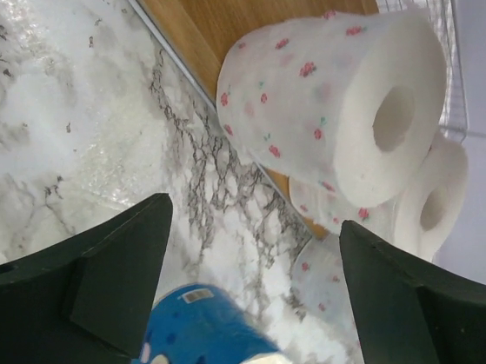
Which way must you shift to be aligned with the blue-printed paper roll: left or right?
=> left
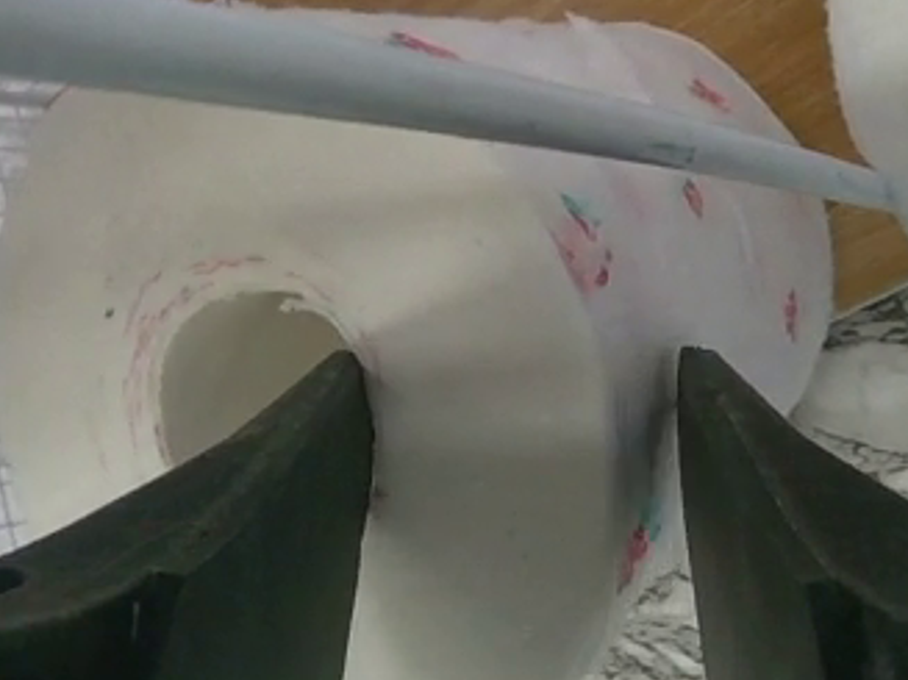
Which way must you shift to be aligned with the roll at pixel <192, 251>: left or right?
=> left
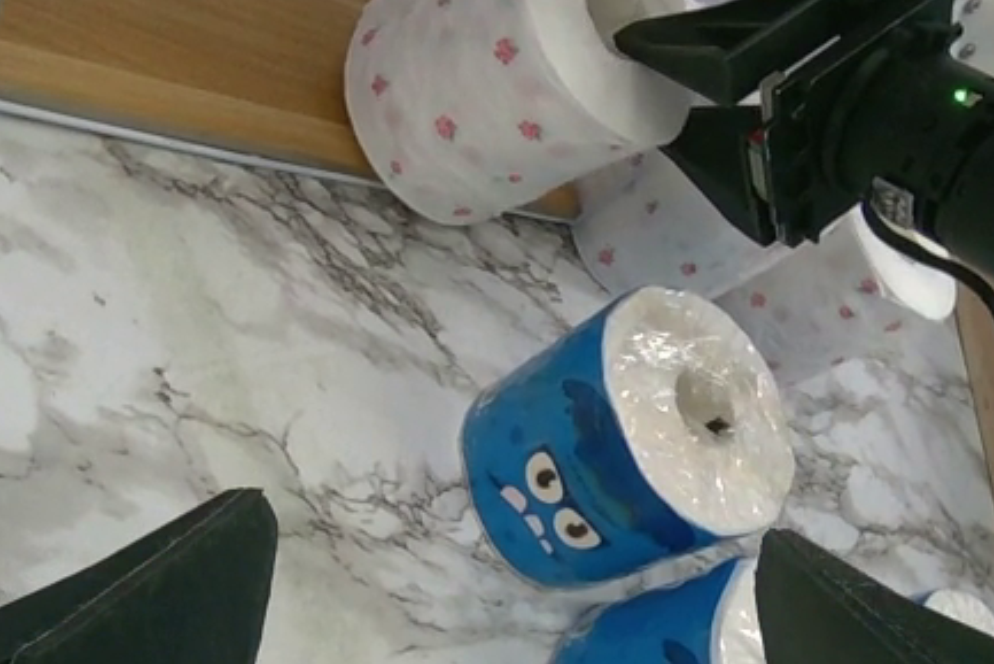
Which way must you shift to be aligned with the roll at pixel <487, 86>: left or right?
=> left
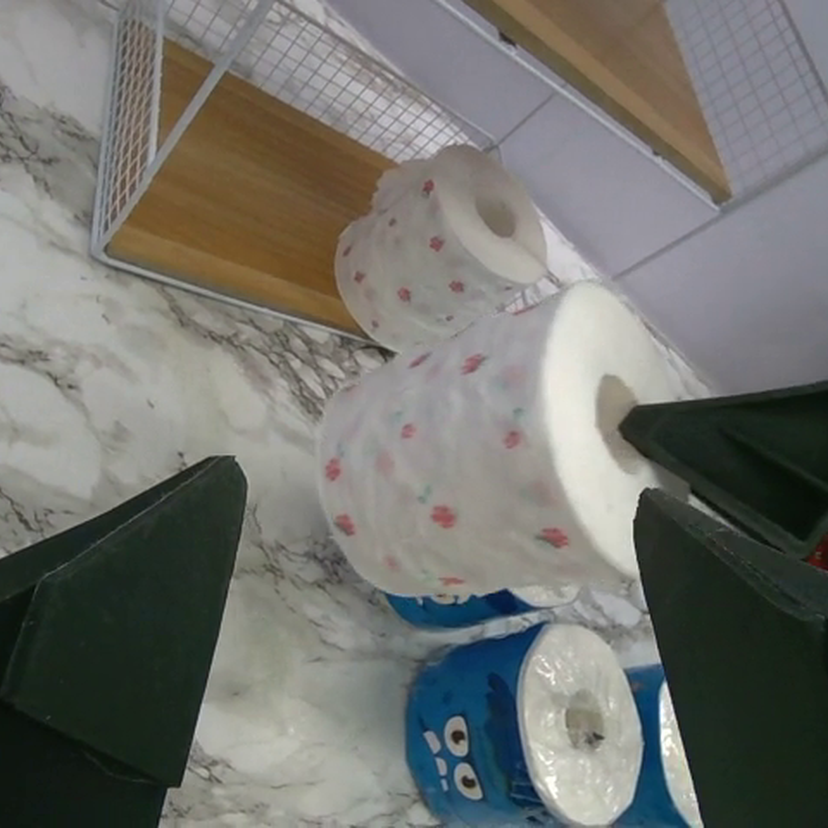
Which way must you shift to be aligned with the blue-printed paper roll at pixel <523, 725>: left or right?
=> right
